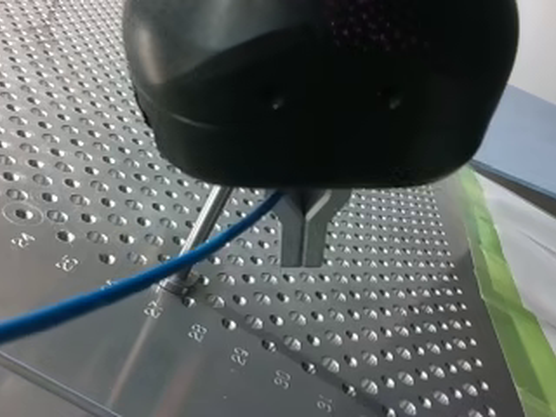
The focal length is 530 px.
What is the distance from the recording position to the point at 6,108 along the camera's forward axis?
29.1 centimetres

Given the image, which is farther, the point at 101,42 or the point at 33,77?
the point at 101,42

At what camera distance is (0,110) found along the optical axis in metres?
0.288

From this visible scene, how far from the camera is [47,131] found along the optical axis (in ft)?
0.961

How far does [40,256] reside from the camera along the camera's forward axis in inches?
8.21

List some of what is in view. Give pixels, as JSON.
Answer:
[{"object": "thin upright post", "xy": [198, 235]}]

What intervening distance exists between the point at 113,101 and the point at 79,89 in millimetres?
24

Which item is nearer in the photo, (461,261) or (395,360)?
(395,360)

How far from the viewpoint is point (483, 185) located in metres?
0.739

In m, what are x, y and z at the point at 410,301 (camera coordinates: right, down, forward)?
(0.083, 0.058, 0.331)

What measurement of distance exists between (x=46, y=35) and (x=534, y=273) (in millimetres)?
481

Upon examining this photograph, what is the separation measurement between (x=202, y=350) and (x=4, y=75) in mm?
229

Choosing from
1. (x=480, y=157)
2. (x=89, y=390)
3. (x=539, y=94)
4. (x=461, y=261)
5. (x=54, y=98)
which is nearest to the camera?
(x=89, y=390)

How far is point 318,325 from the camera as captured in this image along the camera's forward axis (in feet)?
0.856

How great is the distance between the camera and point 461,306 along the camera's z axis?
365 mm

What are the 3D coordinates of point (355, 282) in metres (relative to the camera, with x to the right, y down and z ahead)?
(0.046, 0.044, 0.317)

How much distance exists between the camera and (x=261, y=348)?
22.6cm

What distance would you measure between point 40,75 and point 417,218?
32.5cm
